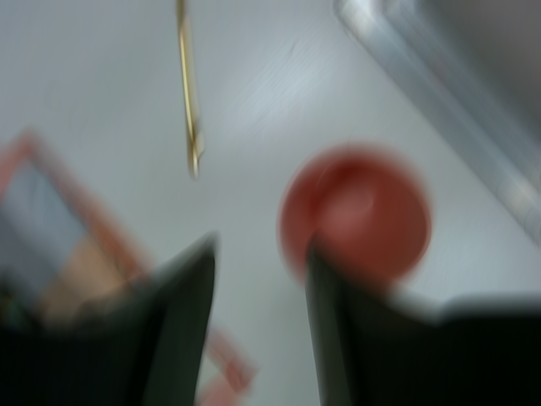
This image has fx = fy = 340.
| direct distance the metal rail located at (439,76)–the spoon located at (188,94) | 9 inches |
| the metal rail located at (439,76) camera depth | 12 inches |
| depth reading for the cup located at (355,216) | 13 inches |
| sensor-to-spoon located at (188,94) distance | 13 inches |
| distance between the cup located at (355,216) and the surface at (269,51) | 7 inches |
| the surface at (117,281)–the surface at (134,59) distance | 9 inches |
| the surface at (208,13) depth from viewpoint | 12 inches |
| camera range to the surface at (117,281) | 14 inches |
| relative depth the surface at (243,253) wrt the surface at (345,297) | 10 inches |
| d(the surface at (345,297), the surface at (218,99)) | 11 inches |
